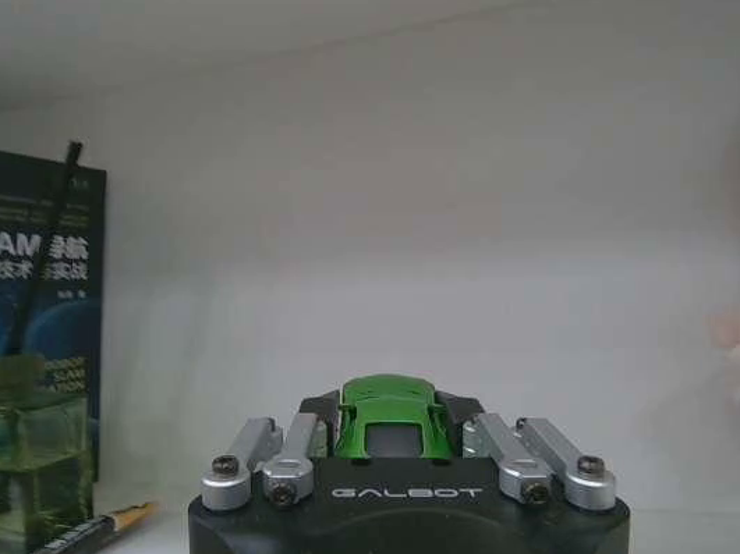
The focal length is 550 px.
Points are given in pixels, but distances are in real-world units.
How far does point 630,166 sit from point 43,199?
409mm

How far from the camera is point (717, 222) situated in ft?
1.047

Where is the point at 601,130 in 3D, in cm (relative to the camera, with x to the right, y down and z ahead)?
(14.3, -9.1, 33.9)

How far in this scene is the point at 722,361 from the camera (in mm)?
316

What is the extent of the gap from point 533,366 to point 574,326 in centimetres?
3.6

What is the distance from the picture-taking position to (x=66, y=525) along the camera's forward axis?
0.323 m

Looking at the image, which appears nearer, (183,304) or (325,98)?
(325,98)

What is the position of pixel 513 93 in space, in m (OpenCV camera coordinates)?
(0.093, -0.119, 0.355)

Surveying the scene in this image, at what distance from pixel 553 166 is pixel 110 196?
34.9 centimetres

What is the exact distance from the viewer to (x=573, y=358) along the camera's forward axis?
1.118ft

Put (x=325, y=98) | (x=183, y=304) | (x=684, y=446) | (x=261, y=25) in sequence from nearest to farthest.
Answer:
(x=684, y=446) → (x=261, y=25) → (x=325, y=98) → (x=183, y=304)

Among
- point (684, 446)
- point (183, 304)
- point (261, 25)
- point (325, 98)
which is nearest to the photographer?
point (684, 446)

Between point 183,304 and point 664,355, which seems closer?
point 664,355

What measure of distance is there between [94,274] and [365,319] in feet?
0.758

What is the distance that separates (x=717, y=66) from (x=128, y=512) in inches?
17.70

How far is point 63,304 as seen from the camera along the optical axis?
417 mm

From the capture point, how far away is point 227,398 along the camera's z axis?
41.5cm

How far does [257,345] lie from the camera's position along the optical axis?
1.340ft

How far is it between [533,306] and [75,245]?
0.348 metres

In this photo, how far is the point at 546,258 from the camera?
347 millimetres

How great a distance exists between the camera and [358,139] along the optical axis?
38.6 cm

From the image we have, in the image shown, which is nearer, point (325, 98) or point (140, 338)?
point (325, 98)

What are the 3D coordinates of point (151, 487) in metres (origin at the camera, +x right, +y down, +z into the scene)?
(-0.171, 0.166, 0.420)
